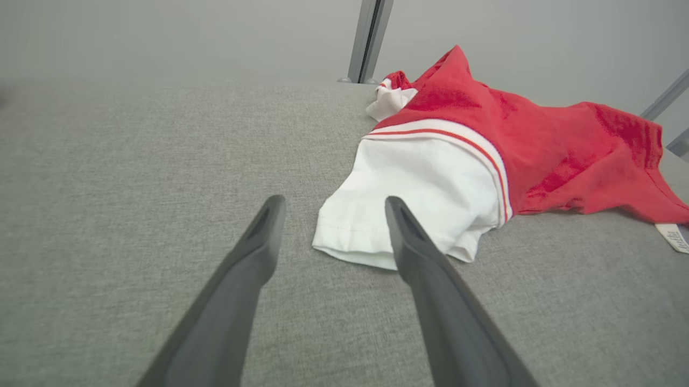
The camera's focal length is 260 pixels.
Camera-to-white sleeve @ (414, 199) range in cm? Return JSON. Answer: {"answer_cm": 16.2}
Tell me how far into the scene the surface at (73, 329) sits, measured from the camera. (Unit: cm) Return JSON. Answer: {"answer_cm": 11.2}
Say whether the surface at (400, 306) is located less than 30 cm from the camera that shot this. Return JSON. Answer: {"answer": true}
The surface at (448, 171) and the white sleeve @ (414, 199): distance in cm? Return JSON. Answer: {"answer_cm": 2.7}
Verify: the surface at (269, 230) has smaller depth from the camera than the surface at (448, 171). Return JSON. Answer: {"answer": true}
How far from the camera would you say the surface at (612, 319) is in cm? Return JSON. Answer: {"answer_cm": 15.9}
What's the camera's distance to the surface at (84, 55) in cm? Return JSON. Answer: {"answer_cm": 47.5}
